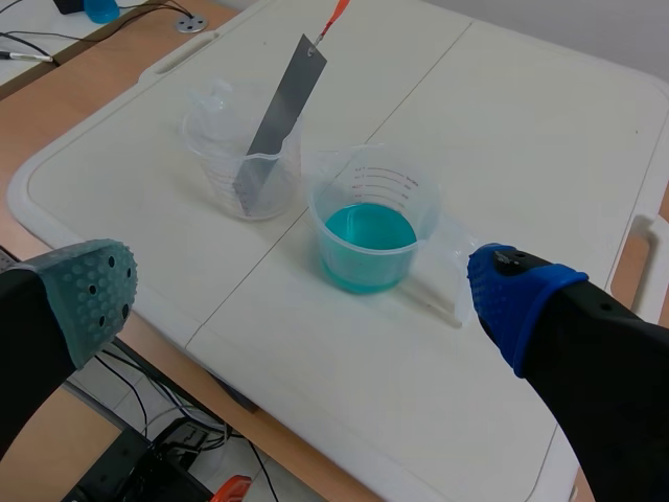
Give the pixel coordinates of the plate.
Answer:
(280, 110)

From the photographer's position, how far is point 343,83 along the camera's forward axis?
0.485m

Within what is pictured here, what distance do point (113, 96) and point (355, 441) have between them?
2.644ft

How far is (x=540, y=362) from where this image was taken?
0.299 ft

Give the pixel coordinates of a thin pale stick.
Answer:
(434, 303)

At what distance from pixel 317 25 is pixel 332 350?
44.0cm

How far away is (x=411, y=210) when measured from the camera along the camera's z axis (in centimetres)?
33.0

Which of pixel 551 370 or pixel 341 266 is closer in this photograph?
pixel 551 370

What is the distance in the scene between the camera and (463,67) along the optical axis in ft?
1.644

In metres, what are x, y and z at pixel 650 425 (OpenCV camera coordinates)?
(0.049, 0.028, 0.064)

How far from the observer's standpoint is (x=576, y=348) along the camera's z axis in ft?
0.263

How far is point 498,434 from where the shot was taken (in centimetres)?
28.9

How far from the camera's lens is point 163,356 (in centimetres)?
45.2

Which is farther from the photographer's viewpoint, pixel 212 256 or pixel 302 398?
pixel 212 256

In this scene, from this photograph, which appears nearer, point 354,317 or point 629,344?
point 629,344

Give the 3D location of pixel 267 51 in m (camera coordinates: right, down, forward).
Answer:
(-0.093, -0.248, 0.511)

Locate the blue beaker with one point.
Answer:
(371, 241)

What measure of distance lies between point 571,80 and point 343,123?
289mm

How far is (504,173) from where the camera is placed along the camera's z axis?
41.8 centimetres

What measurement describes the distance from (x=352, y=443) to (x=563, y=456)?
0.149 m
